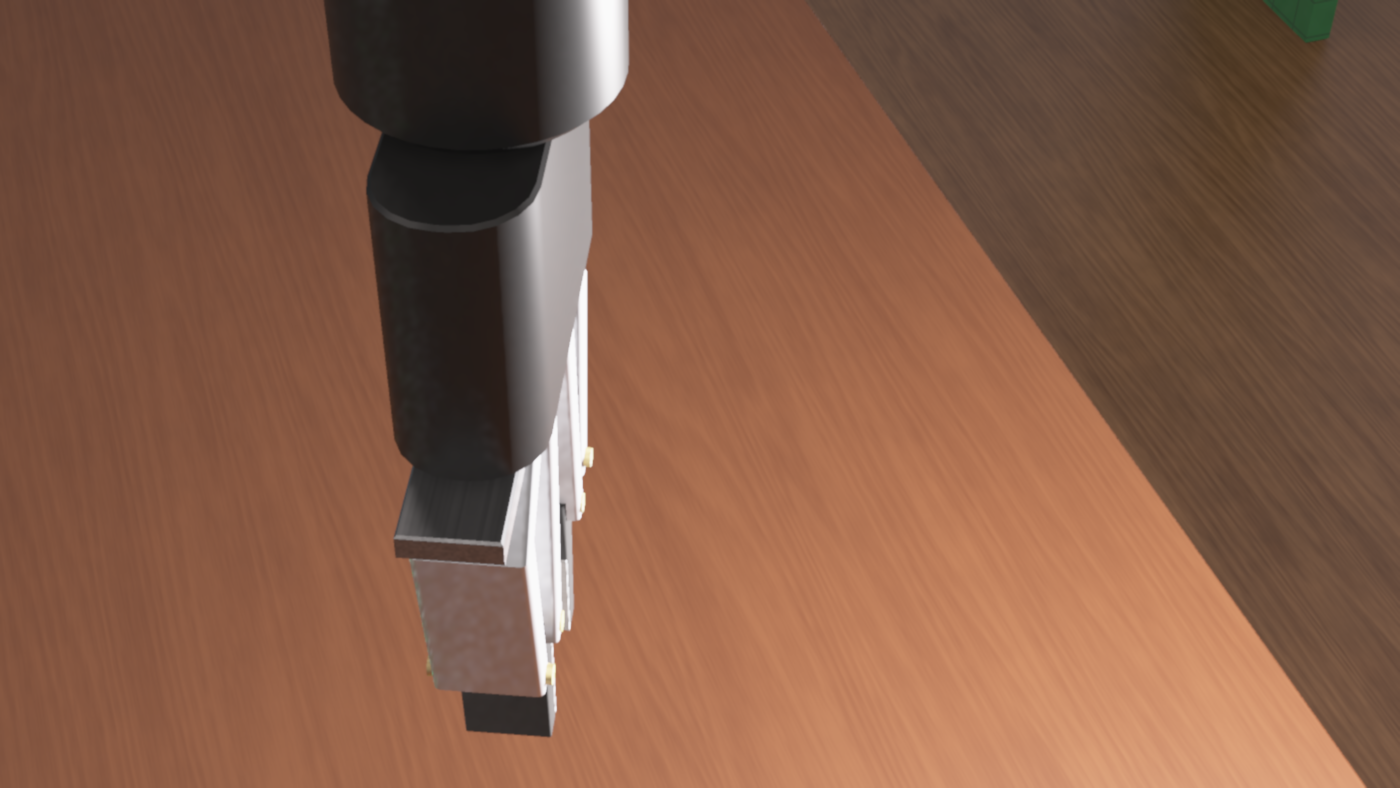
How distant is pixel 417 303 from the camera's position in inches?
14.83

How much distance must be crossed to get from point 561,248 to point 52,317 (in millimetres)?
827

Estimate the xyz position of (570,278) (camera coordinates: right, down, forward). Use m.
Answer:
(-0.025, -0.023, 0.426)

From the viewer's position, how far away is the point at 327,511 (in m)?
1.062

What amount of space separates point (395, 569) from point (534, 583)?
618mm

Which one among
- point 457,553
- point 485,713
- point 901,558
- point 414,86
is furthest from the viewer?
point 901,558

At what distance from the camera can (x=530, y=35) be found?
1.190ft

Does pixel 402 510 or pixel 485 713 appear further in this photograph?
pixel 485 713

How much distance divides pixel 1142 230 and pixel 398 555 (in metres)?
2.132

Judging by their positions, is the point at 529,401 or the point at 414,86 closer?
the point at 414,86

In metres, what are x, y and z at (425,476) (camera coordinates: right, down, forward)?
(-0.051, 0.015, 0.406)

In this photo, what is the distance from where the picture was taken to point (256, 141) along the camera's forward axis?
1.293m

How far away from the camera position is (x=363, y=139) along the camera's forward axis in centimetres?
129.6

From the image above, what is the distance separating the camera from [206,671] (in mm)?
985

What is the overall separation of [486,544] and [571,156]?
0.077m

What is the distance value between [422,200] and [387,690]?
2.091ft

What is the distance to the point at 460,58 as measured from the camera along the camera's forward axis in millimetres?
363

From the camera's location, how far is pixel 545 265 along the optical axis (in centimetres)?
38.7

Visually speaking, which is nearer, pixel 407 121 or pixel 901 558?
pixel 407 121

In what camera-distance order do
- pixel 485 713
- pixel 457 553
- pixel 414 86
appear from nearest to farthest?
pixel 414 86 → pixel 457 553 → pixel 485 713

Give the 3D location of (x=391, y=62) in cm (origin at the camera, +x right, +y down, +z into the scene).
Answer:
(-5.2, -5.6, 36.7)

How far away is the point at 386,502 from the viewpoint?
1067mm

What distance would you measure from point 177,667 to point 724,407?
30.8 centimetres
